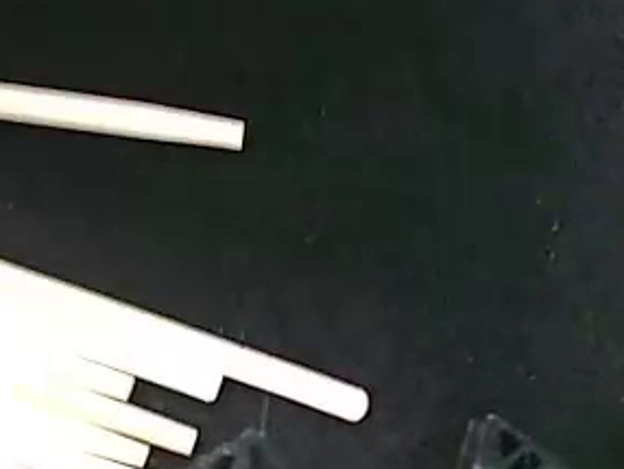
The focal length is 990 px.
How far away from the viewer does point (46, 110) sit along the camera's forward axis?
19.5 centimetres

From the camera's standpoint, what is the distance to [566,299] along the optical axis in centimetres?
19.2

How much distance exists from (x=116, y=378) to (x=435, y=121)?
0.08 metres

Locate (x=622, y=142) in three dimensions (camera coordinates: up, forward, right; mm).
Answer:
(19, 202, 63)

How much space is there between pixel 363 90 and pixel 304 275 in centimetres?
4.0

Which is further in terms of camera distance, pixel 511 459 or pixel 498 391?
pixel 498 391

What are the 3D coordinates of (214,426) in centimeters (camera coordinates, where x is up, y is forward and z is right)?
(-3.5, 18.1, -1.8)

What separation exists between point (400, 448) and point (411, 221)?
0.04m

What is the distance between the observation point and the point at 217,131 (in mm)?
196

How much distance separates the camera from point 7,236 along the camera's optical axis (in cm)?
18.9

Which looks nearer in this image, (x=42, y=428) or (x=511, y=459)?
(x=511, y=459)

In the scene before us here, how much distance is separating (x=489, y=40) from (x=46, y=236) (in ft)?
0.32

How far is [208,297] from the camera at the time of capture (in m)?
0.19

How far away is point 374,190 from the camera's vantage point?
19.6 cm

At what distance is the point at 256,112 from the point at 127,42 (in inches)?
1.12

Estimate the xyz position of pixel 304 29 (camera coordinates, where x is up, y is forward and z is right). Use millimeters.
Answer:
(41, 204, -1)

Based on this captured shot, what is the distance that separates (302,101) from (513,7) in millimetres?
49

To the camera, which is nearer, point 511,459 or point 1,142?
point 511,459

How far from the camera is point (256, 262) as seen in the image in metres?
0.19

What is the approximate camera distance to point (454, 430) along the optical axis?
0.604ft

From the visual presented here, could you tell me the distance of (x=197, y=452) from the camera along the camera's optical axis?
7.07 inches
